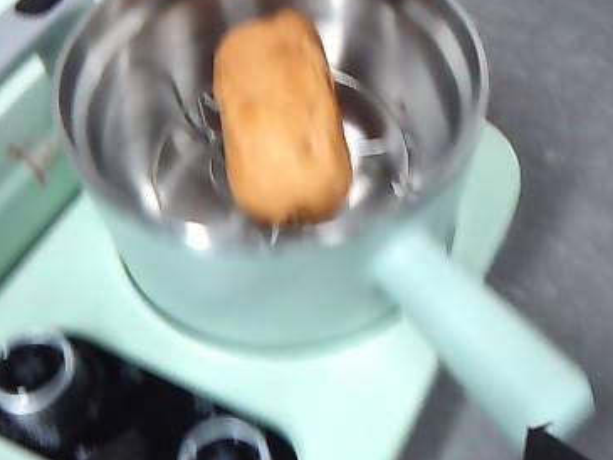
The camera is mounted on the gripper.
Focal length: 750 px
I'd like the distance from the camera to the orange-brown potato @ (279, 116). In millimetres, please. Approximately 273 mm.
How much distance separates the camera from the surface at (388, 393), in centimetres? Roughly 29.8 cm.
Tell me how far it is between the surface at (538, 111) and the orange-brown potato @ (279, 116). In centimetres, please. Roughly 23.5 cm.
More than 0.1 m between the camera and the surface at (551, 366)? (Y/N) Y
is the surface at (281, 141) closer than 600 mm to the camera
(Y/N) Y
